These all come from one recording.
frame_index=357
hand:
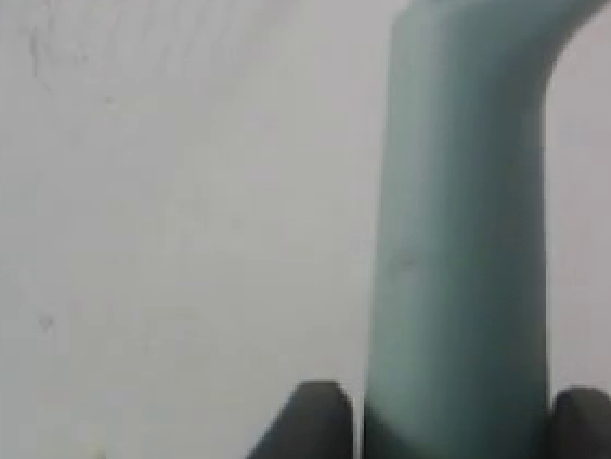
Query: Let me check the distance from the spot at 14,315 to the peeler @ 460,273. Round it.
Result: ~17 centimeters
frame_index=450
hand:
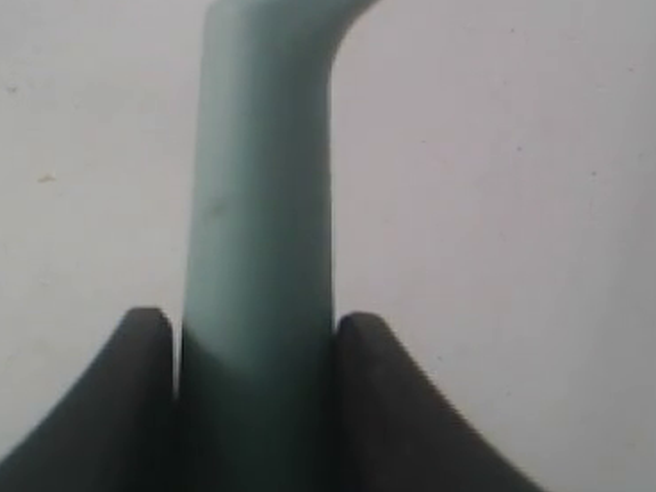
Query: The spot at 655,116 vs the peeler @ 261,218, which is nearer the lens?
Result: the peeler @ 261,218
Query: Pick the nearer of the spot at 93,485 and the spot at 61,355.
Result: the spot at 93,485
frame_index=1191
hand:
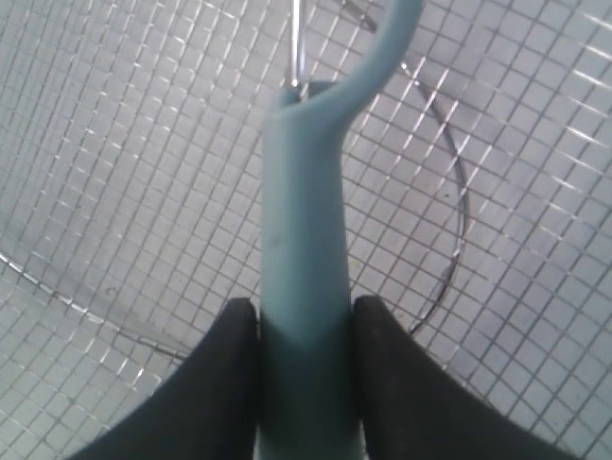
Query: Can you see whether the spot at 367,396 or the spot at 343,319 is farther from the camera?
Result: the spot at 343,319
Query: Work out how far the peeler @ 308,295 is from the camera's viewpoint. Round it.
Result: ~10 centimeters
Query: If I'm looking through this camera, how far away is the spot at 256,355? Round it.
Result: ~10 centimeters
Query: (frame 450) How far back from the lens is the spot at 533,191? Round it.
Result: ~32 centimeters
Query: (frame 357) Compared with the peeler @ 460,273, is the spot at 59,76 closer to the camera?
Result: no
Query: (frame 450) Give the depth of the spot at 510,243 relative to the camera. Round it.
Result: ~32 centimeters
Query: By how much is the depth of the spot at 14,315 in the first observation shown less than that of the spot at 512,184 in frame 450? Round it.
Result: 6 centimeters
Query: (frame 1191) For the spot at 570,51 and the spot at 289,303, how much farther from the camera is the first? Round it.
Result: ~10 centimeters
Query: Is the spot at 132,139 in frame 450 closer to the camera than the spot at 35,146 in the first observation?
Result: no
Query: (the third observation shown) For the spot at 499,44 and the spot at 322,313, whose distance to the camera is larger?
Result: the spot at 499,44
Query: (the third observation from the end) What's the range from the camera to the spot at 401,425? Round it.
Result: ~11 centimeters
